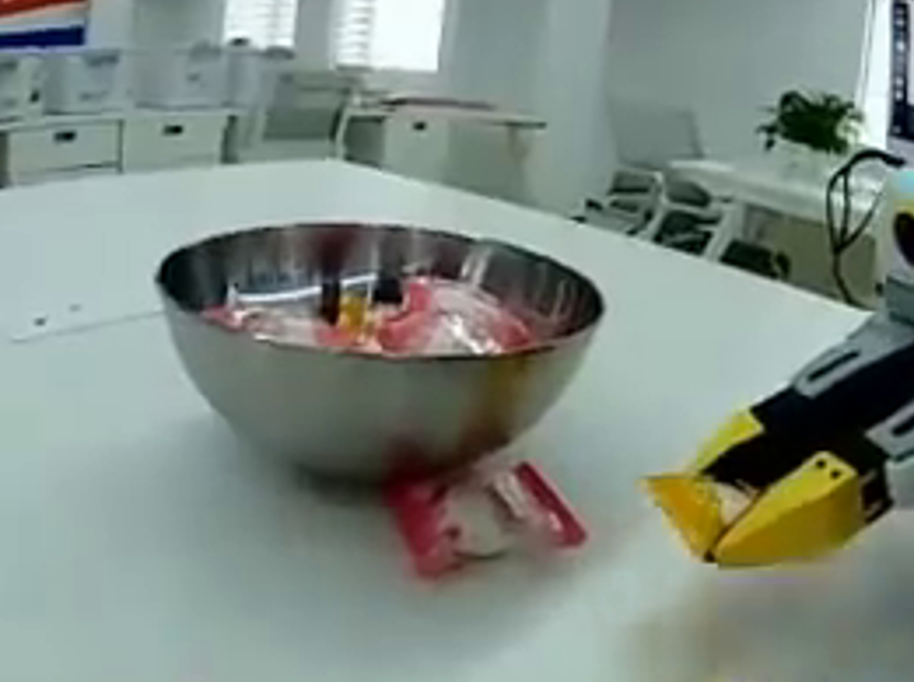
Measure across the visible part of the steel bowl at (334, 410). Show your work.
Real size ≈ 15.3 cm
Edge pixels: (180, 353), (583, 353)
Size in pixels = 583 - 180 = 403 px
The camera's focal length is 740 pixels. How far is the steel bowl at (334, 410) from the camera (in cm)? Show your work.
Depth = focal length * real size / size in pixels = 740 * 15.3 / 403 = 28.1 cm
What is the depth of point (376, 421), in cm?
25.9
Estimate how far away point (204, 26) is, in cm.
616.2
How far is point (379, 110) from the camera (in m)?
2.986
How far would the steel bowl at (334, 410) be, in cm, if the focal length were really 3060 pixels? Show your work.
Depth = focal length * real size / size in pixels = 3060 * 15.3 / 403 = 116.2 cm
